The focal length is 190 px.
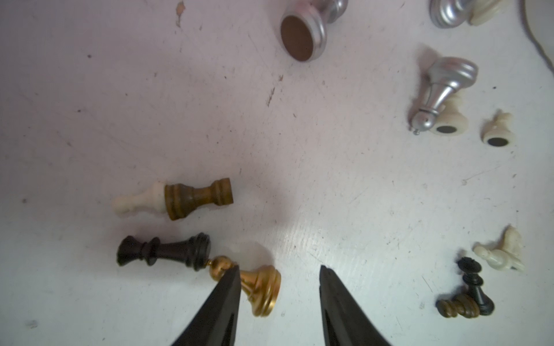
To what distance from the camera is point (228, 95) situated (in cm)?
10.3

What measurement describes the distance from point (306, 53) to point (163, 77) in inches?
2.80

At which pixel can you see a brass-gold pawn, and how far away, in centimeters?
(260, 287), 10.9 centimeters

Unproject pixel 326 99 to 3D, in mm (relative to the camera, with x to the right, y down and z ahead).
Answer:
(29, -39, 114)

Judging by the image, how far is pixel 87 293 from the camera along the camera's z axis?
0.337 ft

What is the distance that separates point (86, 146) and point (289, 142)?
0.101 m

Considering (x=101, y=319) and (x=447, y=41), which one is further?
(x=447, y=41)

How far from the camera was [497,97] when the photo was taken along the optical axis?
14.4cm

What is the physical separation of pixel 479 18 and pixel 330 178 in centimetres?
13.6

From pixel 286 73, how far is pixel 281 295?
0.131 metres

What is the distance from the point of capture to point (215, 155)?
106mm

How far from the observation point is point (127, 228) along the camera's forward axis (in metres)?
0.102

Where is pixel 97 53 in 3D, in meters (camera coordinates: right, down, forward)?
(-0.083, -0.050, 0.088)

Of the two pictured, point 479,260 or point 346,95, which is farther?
point 479,260

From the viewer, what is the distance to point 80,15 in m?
0.085

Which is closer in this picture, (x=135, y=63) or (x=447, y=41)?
(x=135, y=63)

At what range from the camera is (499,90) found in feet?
0.470

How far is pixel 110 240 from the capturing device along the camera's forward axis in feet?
0.333
